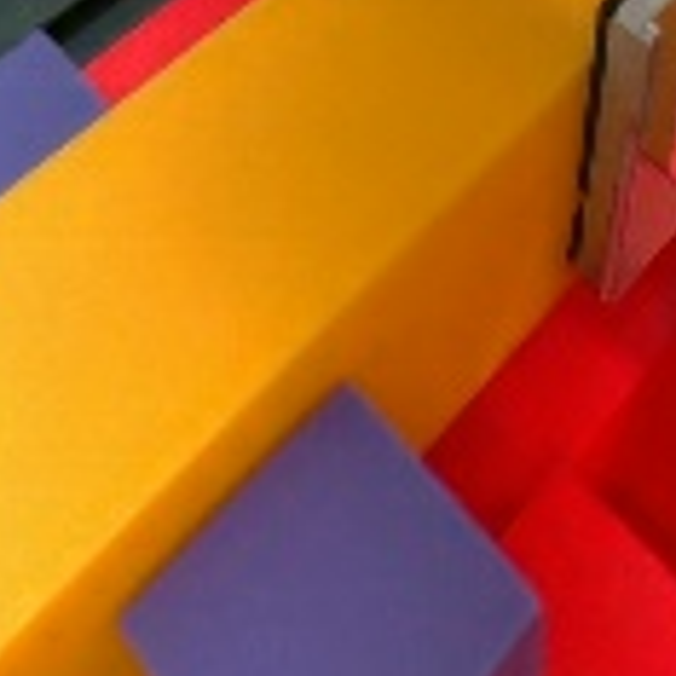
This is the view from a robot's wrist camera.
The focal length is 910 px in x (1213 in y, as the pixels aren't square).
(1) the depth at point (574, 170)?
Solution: 11.9 cm.
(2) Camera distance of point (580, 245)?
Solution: 12.8 cm.
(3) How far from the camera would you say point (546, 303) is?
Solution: 13.3 cm.
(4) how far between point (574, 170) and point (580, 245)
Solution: 1.2 cm.
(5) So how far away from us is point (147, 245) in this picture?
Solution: 10.0 cm.
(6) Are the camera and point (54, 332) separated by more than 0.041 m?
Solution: Yes.
